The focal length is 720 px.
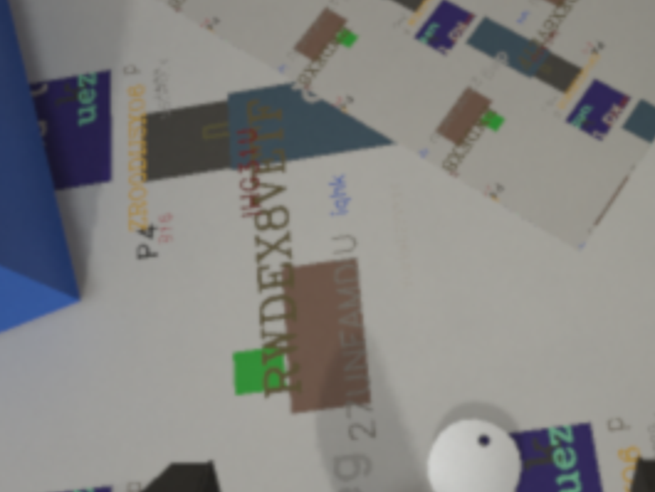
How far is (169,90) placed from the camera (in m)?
0.285

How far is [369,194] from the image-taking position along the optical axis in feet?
0.825

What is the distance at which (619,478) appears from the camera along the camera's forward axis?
202mm

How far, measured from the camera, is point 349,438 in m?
0.226

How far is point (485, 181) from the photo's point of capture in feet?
0.795

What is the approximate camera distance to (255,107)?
0.897ft

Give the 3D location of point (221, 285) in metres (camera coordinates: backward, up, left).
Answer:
(-0.254, -0.014, 0.035)

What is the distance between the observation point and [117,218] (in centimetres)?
27.2

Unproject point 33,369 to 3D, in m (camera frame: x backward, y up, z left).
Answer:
(-0.260, -0.043, 0.099)

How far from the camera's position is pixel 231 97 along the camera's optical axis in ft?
0.910
